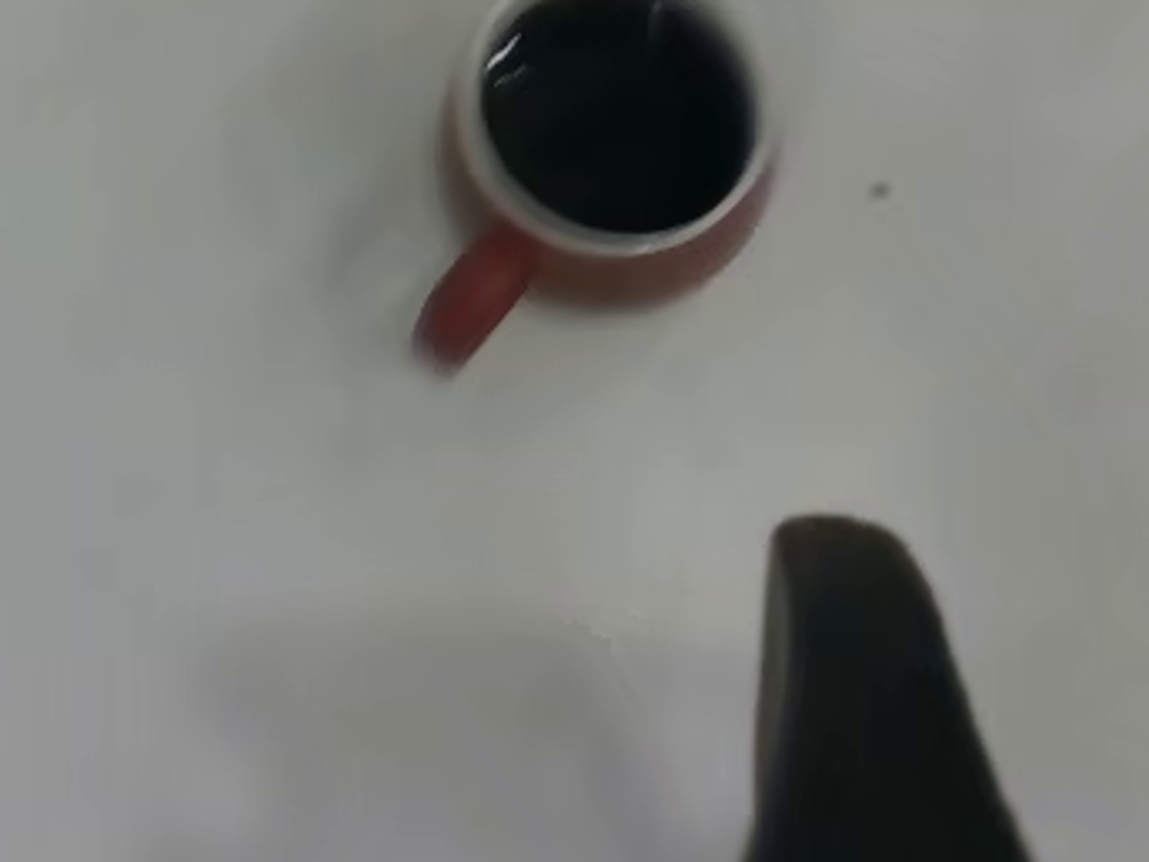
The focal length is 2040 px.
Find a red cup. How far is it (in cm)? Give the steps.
Position in the image: (536, 242)
Opposite edges: (448, 151), (765, 195)
Apparent span = √((765 − 448)² + (195 − 151)²) = 320 px
Real span ≈ 8.1 cm
Depth = focal length × real span ÷ apparent span = 2040 × 8.1 ÷ 320 = 51.6 cm
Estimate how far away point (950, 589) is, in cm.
59.1
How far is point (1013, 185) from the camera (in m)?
0.61
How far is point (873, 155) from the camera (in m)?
0.61
